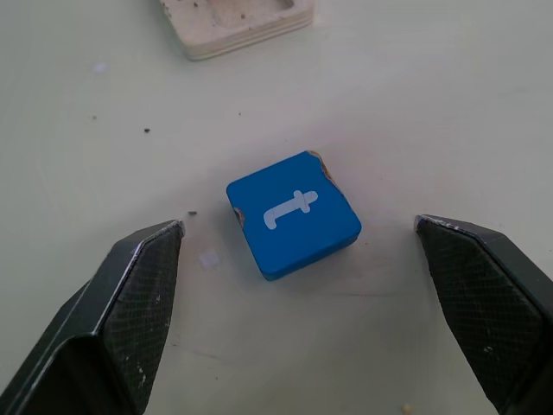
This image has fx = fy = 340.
farther of the pale wooden tray at [212, 28] and the blue block at [296, 218] - The pale wooden tray.
the blue block at [296, 218] width - 0.031 metres.
estimated 3D distance, the blue block at [296, 218] to the pale wooden tray at [212, 28] - 0.100 metres.
